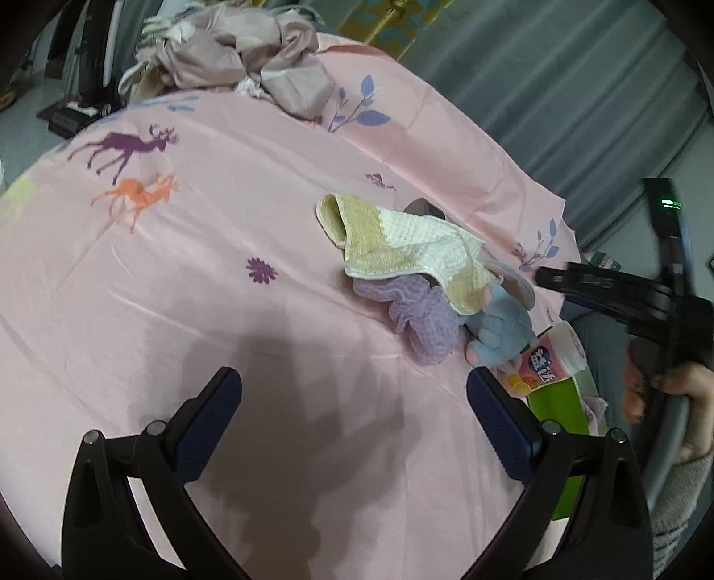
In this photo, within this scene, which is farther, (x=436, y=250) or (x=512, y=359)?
(x=512, y=359)

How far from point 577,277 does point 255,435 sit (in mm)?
213

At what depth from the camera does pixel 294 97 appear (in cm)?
36.3

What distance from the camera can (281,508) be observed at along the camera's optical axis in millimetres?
108

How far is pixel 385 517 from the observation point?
13.2cm

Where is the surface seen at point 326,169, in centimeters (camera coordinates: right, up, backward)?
(-4.1, 16.1, -33.3)

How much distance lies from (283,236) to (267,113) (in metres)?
0.27

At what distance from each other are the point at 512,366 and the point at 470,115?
93.4cm

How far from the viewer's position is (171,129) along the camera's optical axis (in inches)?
8.17

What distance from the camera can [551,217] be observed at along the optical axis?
0.58 meters

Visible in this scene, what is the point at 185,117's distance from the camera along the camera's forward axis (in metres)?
0.23

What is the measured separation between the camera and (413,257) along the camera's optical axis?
0.20 metres

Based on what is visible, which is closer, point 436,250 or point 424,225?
point 436,250

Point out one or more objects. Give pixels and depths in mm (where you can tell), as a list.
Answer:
- pink bedsheet [223,267]: 173 mm
- yellow-and-white waffle towel [401,240]
- blue plush toy [500,325]: 244 mm
- purple cloth [418,316]: 187 mm

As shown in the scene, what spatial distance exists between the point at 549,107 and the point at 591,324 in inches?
33.49

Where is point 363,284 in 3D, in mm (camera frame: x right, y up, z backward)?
(4, 5, -198)

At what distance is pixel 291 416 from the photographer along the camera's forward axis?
5.71 inches

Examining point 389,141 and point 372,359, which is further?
point 389,141
